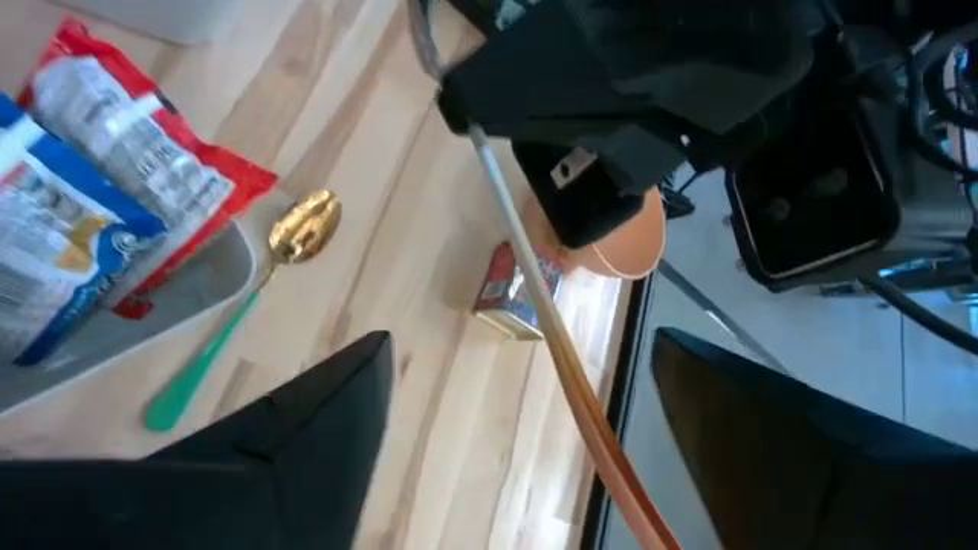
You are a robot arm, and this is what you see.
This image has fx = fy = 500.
(1) If a finger tracing straight across the picture must touch the green handle at (205, 368) before the small red packet at (512, 295), does it start from the right or left?
Solution: left
(2) If the green handle at (205, 368) is the target, is a rightward correction in the camera view the wrong move?
Solution: yes
